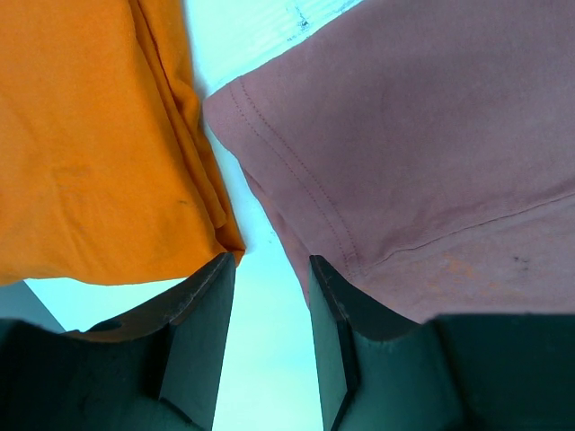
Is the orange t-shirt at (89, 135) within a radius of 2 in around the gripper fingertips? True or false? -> false
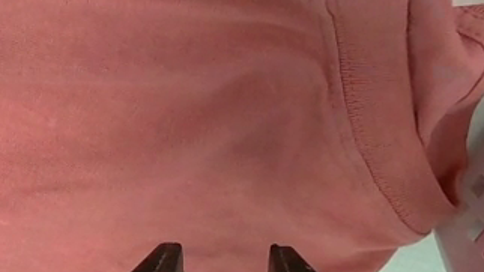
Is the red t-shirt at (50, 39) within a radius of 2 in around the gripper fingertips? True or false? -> false
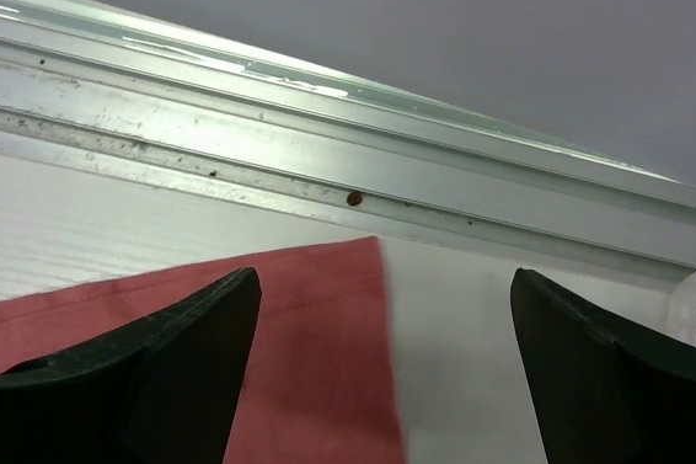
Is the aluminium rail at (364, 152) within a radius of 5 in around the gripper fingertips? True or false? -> true
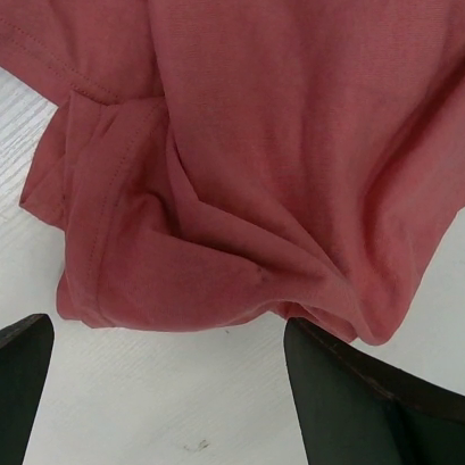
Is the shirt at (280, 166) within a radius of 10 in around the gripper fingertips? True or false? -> true
